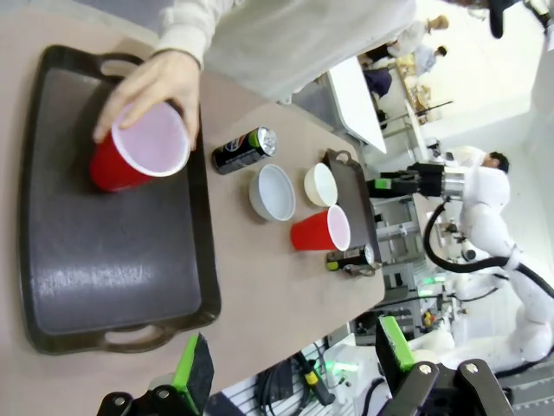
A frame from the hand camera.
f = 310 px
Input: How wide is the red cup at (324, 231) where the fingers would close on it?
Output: 7.8 centimeters wide.
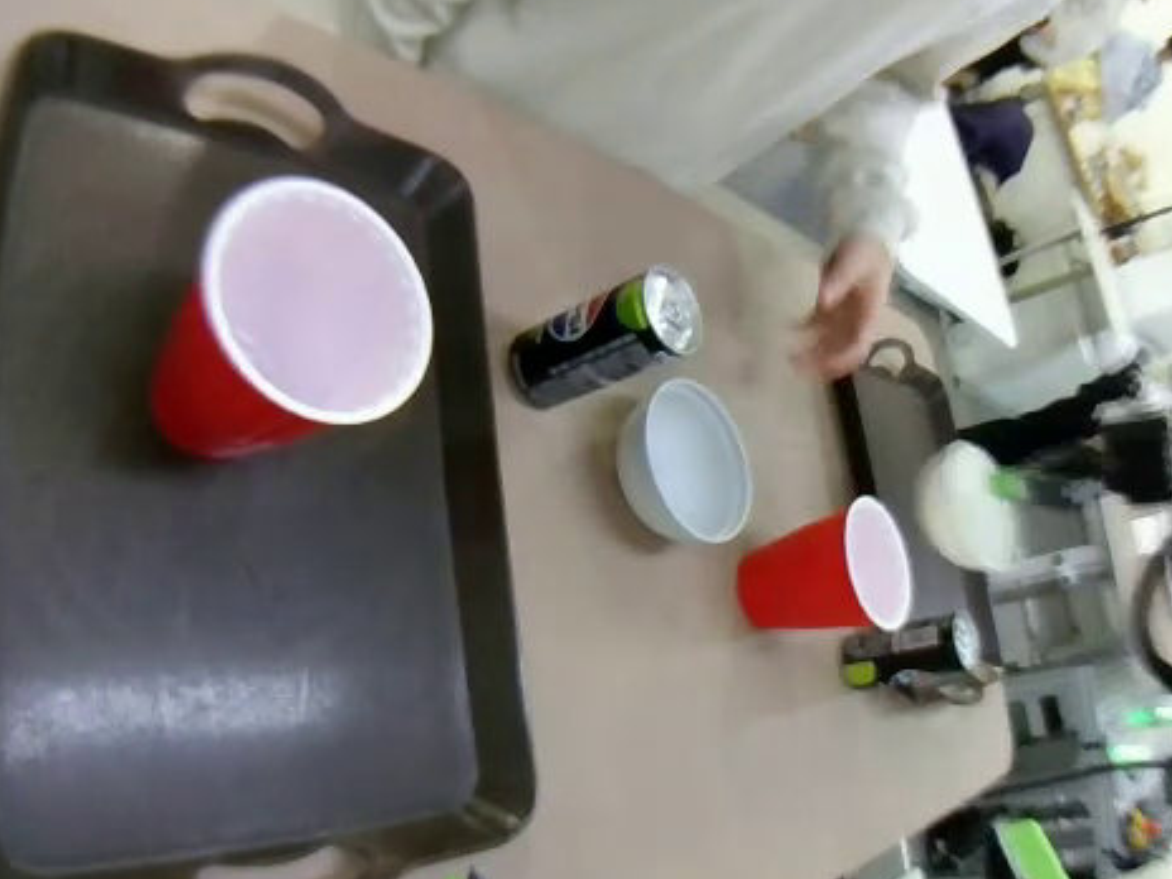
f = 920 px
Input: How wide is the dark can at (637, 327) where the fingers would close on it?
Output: 5.0 centimeters wide.
